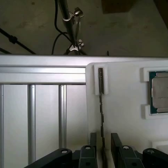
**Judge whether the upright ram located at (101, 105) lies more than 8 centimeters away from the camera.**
yes

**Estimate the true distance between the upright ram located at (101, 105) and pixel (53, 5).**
107.5 centimeters

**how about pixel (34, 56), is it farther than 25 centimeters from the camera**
no

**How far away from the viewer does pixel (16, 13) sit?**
102.3 centimeters

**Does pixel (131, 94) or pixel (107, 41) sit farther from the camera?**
pixel (107, 41)

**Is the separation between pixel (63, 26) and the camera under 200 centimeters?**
yes

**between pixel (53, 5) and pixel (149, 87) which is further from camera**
pixel (53, 5)

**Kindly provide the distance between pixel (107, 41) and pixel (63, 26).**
33.6 centimeters

